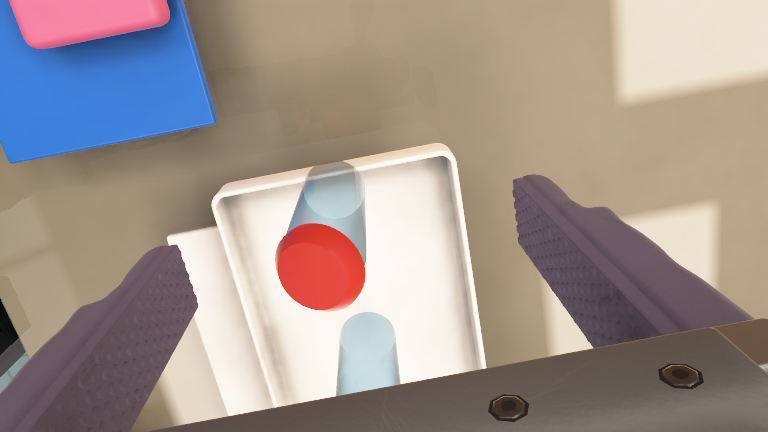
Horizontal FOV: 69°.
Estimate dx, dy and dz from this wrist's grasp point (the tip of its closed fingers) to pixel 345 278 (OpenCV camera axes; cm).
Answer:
(-0.2, 1.2, 0.4)

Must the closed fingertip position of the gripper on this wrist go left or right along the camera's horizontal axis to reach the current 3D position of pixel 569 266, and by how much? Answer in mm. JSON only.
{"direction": "right", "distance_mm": 56}

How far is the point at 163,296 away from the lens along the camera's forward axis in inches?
6.46

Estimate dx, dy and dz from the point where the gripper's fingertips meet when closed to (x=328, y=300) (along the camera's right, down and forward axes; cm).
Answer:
(-0.9, 2.0, 1.0)

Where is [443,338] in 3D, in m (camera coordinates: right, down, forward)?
(0.037, 0.076, 0.343)

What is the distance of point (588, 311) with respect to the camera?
0.128 m

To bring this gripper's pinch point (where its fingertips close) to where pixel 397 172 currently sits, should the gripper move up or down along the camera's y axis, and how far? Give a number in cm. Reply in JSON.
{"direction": "up", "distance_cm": 3.3}

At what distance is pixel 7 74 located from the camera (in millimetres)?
295

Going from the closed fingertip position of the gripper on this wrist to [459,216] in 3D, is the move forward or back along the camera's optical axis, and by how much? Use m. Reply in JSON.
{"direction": "forward", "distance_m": 0.112}

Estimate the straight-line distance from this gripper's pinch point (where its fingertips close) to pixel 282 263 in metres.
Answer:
0.028

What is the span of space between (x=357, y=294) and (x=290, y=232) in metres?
0.032

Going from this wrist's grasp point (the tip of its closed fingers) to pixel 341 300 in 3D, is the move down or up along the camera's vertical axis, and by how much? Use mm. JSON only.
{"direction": "down", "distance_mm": 20}

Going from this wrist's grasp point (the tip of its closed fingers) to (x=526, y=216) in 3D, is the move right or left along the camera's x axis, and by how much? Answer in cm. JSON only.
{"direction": "right", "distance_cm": 5.4}

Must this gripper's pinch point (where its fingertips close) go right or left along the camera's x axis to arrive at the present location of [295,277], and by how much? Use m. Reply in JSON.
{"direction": "left", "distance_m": 0.020}

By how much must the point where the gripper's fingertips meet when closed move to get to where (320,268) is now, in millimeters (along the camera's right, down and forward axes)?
(-11, 9, 5)

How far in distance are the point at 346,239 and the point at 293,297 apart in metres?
0.030

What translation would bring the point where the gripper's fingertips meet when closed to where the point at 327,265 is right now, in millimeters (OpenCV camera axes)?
(-8, 8, 4)

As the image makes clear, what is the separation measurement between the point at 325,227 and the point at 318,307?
29 mm

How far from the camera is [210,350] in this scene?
1.184 feet

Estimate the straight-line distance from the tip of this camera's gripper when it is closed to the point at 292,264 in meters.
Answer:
0.024
